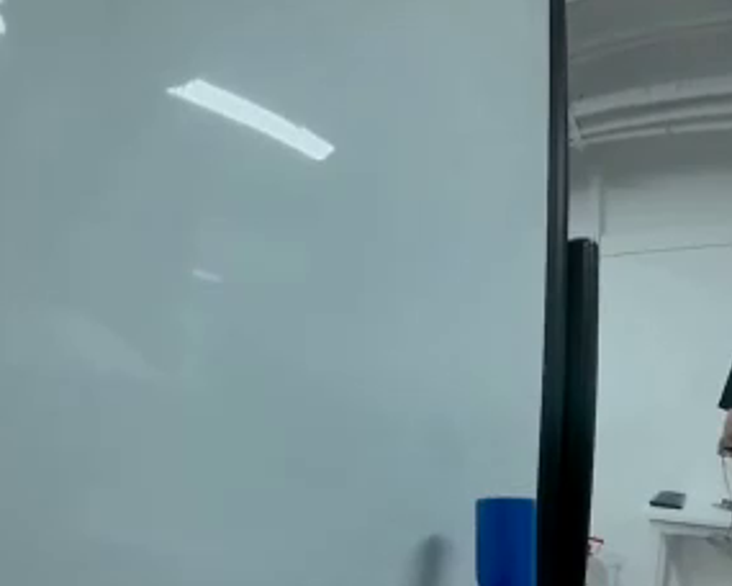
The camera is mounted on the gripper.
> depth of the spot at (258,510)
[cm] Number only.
8.3
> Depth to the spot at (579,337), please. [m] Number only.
0.183
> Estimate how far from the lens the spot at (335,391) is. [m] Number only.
0.103
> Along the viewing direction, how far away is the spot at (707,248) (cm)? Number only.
171.1
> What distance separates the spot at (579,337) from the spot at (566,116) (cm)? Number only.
14.9
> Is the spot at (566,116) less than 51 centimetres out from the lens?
Yes.
